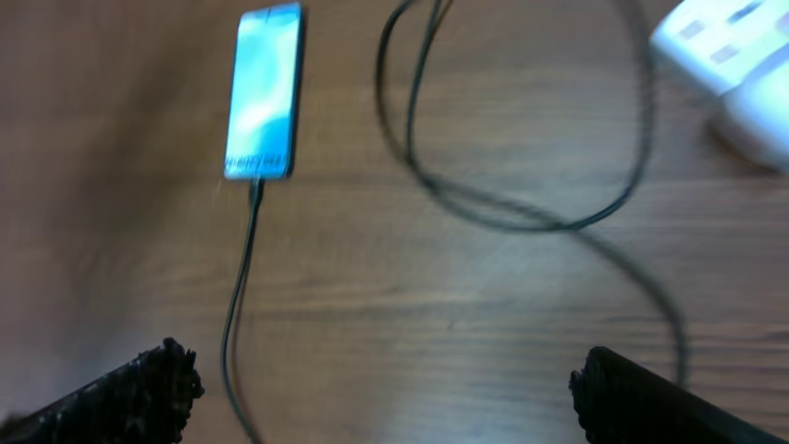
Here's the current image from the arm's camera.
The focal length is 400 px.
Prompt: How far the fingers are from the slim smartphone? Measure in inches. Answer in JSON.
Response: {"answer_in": 13.5}

